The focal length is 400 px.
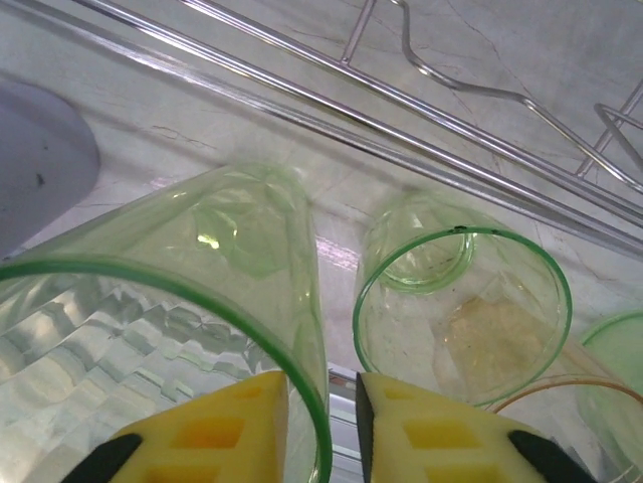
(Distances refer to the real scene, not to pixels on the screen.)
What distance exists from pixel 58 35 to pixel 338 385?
9.11 inches

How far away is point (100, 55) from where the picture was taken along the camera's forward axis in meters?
0.176

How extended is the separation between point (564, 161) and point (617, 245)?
0.057m

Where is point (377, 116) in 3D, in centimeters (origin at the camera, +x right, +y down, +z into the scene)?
(2.8, -5.9, 18.2)

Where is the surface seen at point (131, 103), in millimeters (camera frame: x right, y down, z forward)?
(-87, -65, 184)

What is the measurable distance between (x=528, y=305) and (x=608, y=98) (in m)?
0.107

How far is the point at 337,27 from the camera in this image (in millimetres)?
169

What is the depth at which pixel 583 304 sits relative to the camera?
0.216m

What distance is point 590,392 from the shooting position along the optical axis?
0.776 ft

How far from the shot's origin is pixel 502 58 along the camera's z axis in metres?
0.171

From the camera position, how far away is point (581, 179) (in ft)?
0.624

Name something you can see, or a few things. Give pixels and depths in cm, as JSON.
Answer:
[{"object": "small green cup", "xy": [462, 313], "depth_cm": 21.8}]

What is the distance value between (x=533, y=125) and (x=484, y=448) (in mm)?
167

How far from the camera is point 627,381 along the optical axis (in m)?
0.234

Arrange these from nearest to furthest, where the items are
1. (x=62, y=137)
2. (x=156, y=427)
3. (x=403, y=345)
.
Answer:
(x=156, y=427) → (x=62, y=137) → (x=403, y=345)

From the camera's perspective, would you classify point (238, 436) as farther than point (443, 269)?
No

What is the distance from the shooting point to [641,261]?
20.5cm

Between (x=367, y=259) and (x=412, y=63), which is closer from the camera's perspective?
(x=412, y=63)
